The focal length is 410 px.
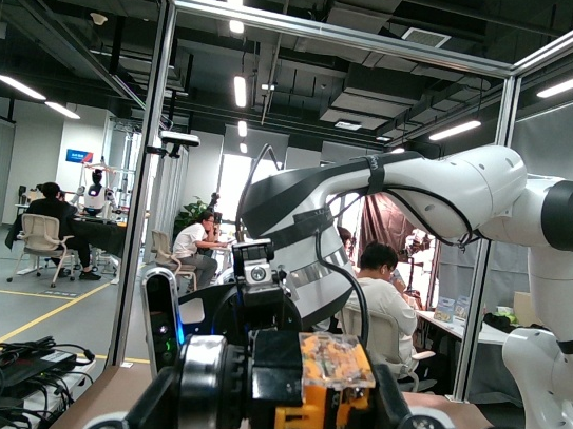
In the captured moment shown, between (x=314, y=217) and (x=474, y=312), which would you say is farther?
(x=474, y=312)

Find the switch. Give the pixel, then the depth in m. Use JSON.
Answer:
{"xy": [326, 388], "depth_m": 0.124}

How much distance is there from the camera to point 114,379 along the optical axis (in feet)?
3.839

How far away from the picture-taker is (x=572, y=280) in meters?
0.590

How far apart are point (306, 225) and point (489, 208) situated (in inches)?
9.77

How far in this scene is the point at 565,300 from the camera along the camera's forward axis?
1.976ft

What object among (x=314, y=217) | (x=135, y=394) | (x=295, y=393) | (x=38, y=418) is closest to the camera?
(x=295, y=393)

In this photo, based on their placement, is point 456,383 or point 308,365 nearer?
point 308,365

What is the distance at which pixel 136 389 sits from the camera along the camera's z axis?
113.4 centimetres

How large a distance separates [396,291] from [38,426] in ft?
6.244

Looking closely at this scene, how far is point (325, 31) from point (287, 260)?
1068mm

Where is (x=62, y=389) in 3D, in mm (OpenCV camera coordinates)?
(-560, 440, 1026)

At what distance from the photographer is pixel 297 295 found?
38.6cm

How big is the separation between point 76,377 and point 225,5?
114.0 centimetres

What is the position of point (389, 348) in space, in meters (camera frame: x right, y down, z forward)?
(0.599, 0.775, 2.317)

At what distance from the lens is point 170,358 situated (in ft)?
0.684

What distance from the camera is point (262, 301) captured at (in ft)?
0.870

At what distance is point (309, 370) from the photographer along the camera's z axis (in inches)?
5.11
